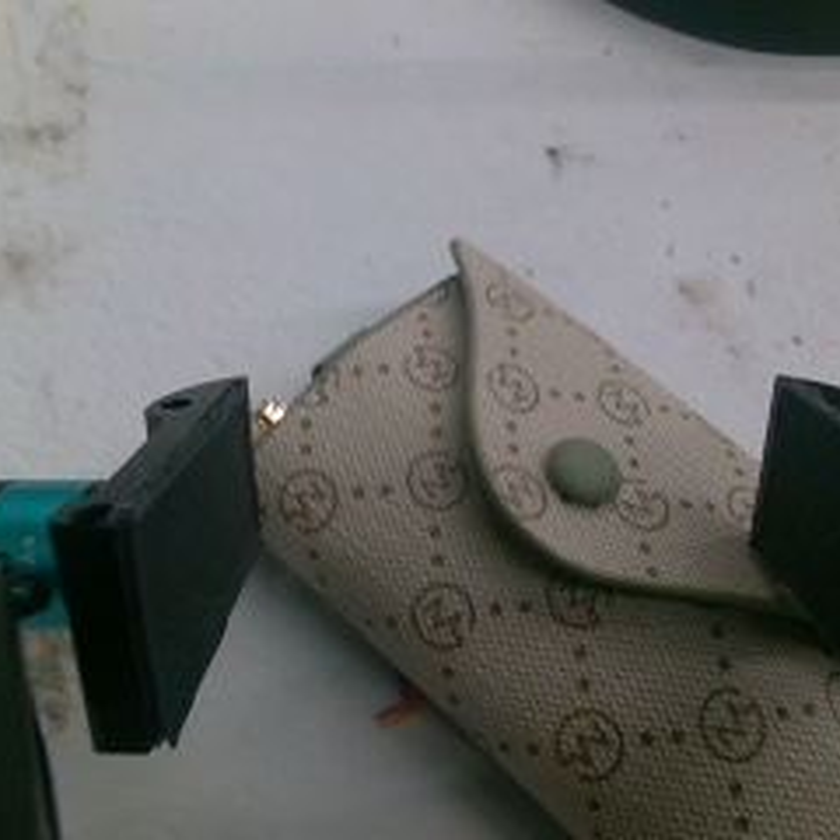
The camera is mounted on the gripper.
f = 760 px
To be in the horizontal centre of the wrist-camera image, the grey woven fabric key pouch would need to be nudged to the left.
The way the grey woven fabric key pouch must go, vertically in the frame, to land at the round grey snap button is up.
